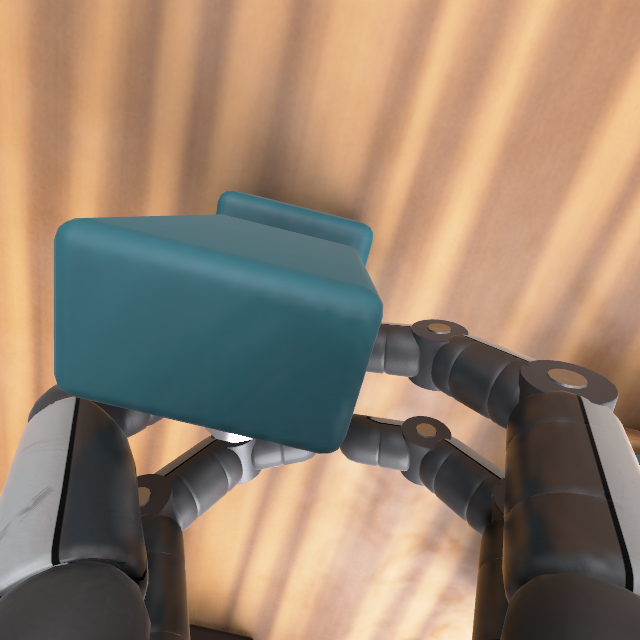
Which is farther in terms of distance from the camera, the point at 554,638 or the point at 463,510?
the point at 463,510

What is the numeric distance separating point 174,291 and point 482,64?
15.7 cm

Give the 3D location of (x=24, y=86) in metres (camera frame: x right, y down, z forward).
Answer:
(-0.127, -0.100, 0.148)

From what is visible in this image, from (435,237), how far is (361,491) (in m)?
0.149

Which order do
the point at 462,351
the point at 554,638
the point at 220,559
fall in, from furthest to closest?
the point at 220,559
the point at 462,351
the point at 554,638

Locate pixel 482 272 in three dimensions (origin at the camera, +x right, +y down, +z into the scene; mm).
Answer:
(76, -22, 162)

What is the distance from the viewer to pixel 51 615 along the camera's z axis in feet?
0.117

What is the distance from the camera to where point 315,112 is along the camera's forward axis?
14.6 cm

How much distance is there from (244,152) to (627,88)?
0.517 feet

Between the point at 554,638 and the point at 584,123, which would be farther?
the point at 584,123

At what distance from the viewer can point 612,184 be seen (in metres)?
0.149

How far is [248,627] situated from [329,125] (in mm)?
320

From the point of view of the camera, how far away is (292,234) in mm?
102

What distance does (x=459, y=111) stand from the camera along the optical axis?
0.143 m

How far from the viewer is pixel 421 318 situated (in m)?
0.171

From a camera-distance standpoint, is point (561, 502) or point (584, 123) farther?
point (584, 123)

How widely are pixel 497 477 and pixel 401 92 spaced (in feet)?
0.478

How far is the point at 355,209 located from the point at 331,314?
0.119 metres

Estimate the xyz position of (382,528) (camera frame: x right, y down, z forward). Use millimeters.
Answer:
(38, 128, 212)

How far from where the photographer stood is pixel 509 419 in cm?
7.3

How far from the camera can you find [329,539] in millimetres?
216

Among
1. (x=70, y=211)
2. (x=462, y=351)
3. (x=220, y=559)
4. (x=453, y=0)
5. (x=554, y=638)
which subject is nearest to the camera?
(x=554, y=638)

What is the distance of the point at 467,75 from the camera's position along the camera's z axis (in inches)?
5.49
